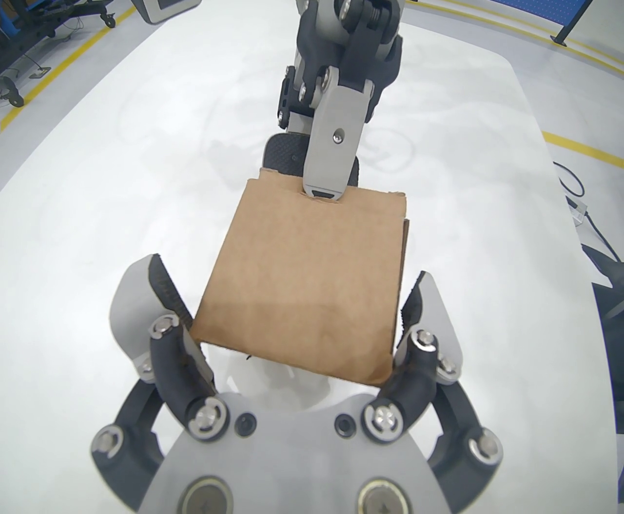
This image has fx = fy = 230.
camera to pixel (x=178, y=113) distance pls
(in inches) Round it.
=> Looks like 10 in.
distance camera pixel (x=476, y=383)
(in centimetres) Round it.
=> It's about 16 cm away.
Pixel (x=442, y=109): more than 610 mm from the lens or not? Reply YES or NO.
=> NO
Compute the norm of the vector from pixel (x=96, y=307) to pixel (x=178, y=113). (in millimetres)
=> Looks like 220 mm.
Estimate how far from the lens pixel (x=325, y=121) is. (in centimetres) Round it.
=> Somewhere near 9 cm.
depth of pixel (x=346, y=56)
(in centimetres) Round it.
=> That's 9 cm.
